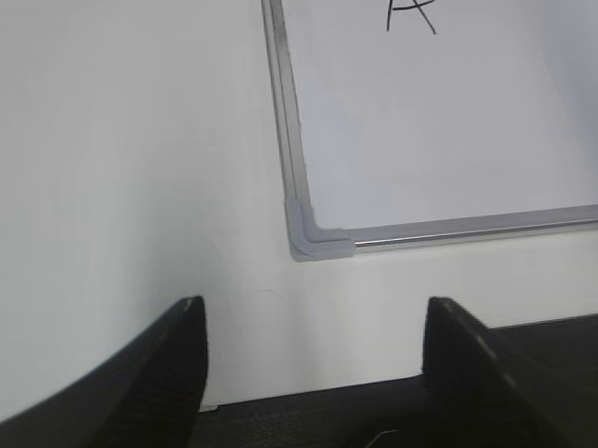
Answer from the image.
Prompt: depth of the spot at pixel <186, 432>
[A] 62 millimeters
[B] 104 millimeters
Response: [B] 104 millimeters

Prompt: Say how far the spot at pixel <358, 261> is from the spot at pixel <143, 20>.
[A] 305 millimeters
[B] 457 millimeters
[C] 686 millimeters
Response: [A] 305 millimeters

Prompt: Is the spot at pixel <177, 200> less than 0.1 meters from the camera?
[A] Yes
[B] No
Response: [B] No

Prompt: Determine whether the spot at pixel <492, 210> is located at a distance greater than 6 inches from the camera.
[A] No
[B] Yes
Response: [B] Yes

